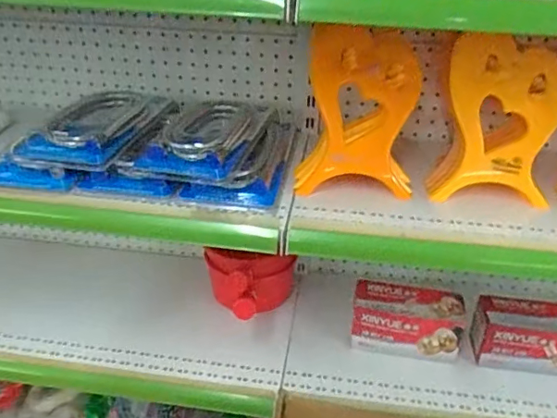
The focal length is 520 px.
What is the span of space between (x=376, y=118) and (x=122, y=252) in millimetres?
765

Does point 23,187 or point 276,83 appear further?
point 276,83

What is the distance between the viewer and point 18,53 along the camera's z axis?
1031 millimetres

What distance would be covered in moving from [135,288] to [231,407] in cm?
45.7

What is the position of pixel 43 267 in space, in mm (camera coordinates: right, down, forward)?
(-574, 143, 1259)

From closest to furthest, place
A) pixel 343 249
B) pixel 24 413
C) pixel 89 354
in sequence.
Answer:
pixel 343 249 < pixel 89 354 < pixel 24 413

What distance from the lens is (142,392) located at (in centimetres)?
87.8

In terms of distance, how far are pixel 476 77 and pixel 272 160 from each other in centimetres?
32.4

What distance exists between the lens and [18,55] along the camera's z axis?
1036 millimetres

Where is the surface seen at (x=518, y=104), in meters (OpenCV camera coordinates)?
(0.334, -0.145, 0.718)

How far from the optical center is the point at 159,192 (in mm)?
730

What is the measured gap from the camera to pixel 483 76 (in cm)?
72.4

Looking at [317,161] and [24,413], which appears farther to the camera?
[24,413]

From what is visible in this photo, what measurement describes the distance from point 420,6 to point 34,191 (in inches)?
22.27

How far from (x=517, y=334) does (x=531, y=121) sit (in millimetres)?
374

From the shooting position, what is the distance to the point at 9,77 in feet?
3.518

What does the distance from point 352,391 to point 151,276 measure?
0.568m

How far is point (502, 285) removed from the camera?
1127 millimetres

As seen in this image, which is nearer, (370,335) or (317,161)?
(317,161)

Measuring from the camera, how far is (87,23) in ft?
3.158

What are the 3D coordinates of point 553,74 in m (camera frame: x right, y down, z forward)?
(0.371, -0.182, 0.696)

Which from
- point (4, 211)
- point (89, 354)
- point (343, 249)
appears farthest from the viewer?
point (89, 354)

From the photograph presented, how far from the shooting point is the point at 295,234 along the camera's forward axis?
65.5 centimetres
